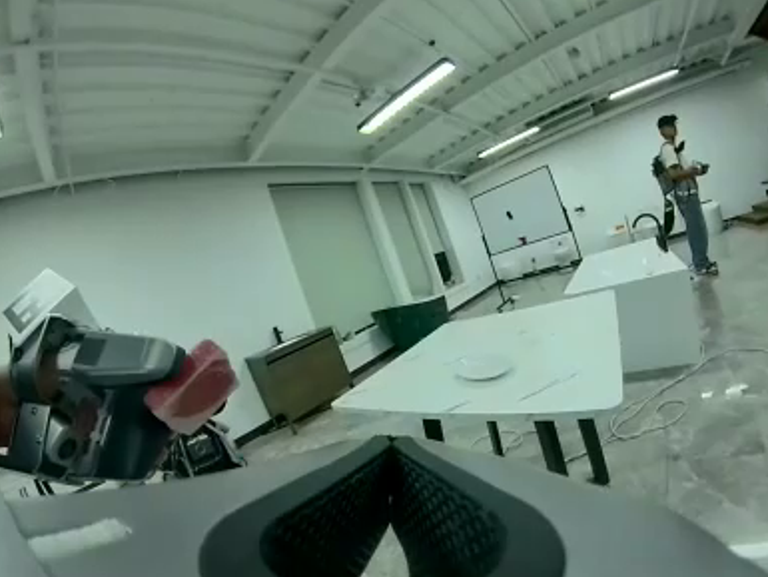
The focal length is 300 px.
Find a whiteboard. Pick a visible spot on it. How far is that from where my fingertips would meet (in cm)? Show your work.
Where the fingertips would meet: pixel (384, 434), depth ~ 10.7 cm
Whiteboard: pixel (519, 214), depth ~ 408.6 cm
Ahead = object depth - fingertip depth = 408.6 - 10.7 = 397.9 cm
Right of the fingertips ~ 167.5 cm
Down from the fingertips ~ -117.6 cm
Straight-line distance = sqrt(ahead**2 + right**2 + down**2) = sqrt(397.9**2 + 167.5**2 + (-117.6)**2) = 447.4 cm
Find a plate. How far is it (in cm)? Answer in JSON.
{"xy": [475, 366], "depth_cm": 74.2}
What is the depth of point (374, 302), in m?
4.422
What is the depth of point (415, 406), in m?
0.661
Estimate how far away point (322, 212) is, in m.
4.101
